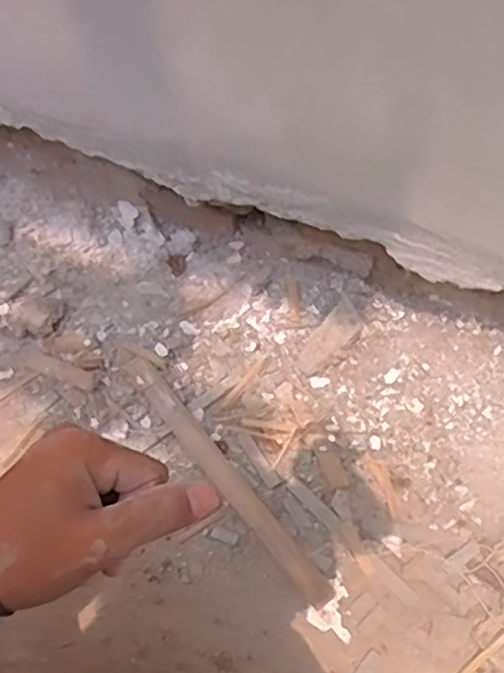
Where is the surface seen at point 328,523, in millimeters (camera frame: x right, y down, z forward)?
(70, 170, 626)

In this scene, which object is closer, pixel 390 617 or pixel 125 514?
pixel 125 514

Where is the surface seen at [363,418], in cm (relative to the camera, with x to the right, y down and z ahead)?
(10.7, 7.9, 66.8)

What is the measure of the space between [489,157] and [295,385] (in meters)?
0.307

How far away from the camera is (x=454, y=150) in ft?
1.509

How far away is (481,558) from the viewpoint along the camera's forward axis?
1.962 feet

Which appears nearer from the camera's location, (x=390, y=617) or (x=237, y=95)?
(x=237, y=95)

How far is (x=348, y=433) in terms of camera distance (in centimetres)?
66.0

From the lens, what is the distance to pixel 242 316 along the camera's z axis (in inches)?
28.65

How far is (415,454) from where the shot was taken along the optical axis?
2.108 feet

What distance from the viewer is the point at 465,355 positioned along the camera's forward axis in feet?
2.254

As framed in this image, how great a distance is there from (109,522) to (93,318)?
1.549 feet

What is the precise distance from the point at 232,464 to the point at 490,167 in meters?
0.350

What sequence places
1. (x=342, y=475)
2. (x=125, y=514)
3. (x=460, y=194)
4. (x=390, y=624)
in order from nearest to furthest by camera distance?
1. (x=125, y=514)
2. (x=460, y=194)
3. (x=390, y=624)
4. (x=342, y=475)

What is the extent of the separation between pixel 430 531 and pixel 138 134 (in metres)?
0.429

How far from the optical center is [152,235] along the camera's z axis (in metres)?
0.776

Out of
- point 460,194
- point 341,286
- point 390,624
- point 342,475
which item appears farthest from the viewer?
point 341,286

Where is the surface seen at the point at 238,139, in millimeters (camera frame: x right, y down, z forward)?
(-10, -151, 558)

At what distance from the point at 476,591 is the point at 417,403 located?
17.9 centimetres

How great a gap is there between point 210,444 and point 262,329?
13.2cm

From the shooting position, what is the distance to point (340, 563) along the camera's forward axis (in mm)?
611

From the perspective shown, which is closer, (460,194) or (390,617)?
(460,194)

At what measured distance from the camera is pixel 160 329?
0.735m
